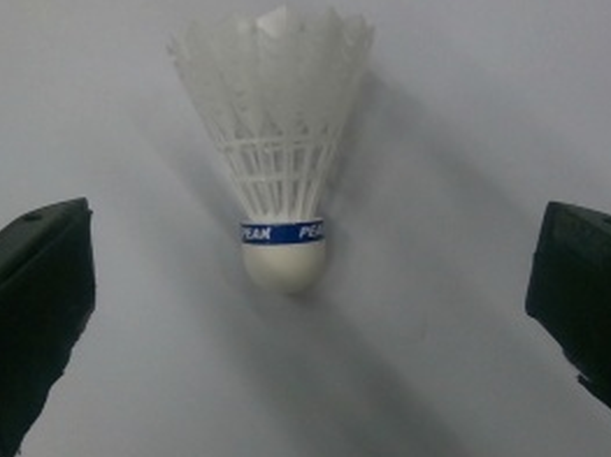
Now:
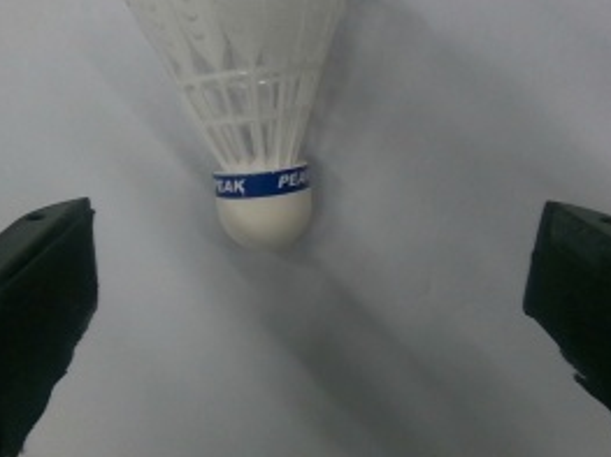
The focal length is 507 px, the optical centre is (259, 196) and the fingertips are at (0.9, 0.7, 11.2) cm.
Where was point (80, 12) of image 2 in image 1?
[129, 81]
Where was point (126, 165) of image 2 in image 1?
[158, 214]
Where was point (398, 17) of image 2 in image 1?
[401, 100]
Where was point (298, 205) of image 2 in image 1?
[314, 253]
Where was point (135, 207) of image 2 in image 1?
[164, 251]
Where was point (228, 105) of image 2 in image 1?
[262, 165]
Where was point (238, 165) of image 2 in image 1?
[264, 217]
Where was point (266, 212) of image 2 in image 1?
[288, 257]
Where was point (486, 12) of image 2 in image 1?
[473, 102]
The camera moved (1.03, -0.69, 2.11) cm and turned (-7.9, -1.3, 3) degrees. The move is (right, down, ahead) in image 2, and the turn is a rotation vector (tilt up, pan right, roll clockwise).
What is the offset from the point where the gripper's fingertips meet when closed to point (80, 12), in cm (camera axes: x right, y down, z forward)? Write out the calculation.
Match in image 1: (129, 81)
Lens distortion: small
With the camera's turn undone = (129, 81) rotated by (7.9, 1.3, -3) degrees = (128, 13)
Parallax in x = 128 - 80 = 48 px
Pixels from centre = 128 - 259 = -131 px
Depth = (focal length * move right - pixels from centre * move ahead) / parallax = (507 * 1.03 - (-131) * 2.11) / 48 = (522.21 - (-276.41)) / 48 = 798.62 / 48 = 16.6 cm
Right of the camera = (x - centre x) * depth / focal length = (80 - 259) * 16.6 / 507 = -5.9 cm
Down from the camera = (y - centre y) * depth / focal length = (12 - 196) * 16.6 / 507 = -6.0 cm
Offset = (right, down, depth) - fingertips = (-5.9, -6.0, 16.6) - (0.9, 0.7, 11.2) = (-6.8, -6.7, 5.4) cm
Between the fingers? no
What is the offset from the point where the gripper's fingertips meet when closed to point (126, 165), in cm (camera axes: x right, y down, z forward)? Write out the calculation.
Match in image 1: (158, 214)
Lens distortion: small
With the camera's turn undone = (158, 214) rotated by (7.9, 1.3, -3) degrees = (169, 149)
Parallax in x = 169 - 126 = 43 px
Pixels from centre = 169 - 259 = -90 px
Depth = (focal length * move right - pixels from centre * move ahead) / parallax = (507 * 1.03 - (-90) * 2.11) / 43 = (522.21 - (-189.9)) / 43 = 712.11 / 43 = 16.6 cm
Right of the camera = (x - centre x) * depth / focal length = (126 - 259) * 16.6 / 507 = -4.4 cm
Down from the camera = (y - centre y) * depth / focal length = (165 - 196) * 16.6 / 507 = -1.0 cm
Offset = (right, down, depth) - fingertips = (-4.4, -1.0, 16.6) - (0.9, 0.7, 11.2) = (-5.3, -1.7, 5.4) cm
Between the fingers? no
